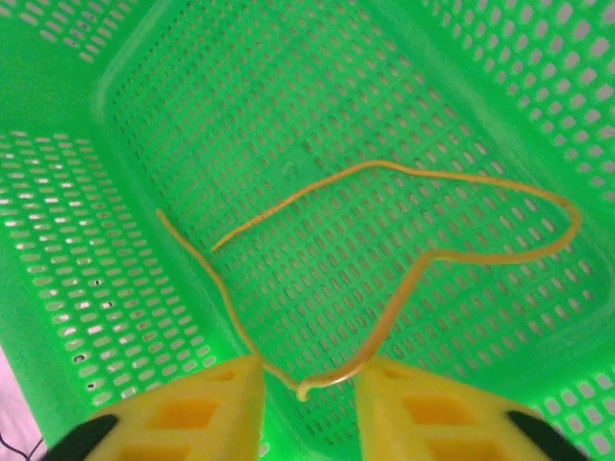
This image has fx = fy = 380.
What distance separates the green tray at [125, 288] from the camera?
The range from the camera to the green tray at [125, 288] is 20.8 centimetres.
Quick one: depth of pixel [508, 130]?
From where the picture was taken, pixel [508, 130] is about 17.0 centimetres away.
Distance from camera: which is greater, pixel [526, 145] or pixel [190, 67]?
Of pixel [526, 145] and pixel [190, 67], the more distant from the viewpoint is pixel [190, 67].
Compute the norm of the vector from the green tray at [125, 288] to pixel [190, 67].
The distance from the green tray at [125, 288] to pixel [190, 67] is 14.2 centimetres.
